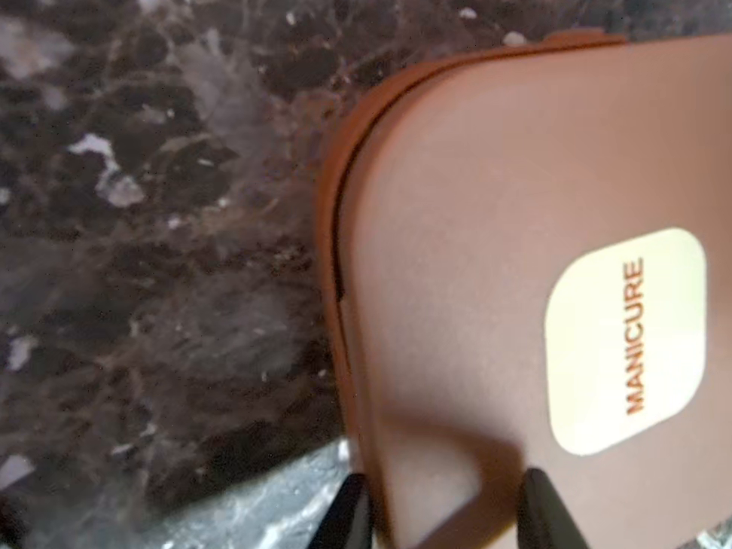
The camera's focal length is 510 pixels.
Prompt: To centre the brown rounded-square plastic case seen at (507,160), which direction would be productive to pan, left or right?
Response: Right.

Prompt: If the brown rounded-square plastic case seen at (507,160) were pushed to the right in the image, would it end up nearer the photo's centre?
Response: No.

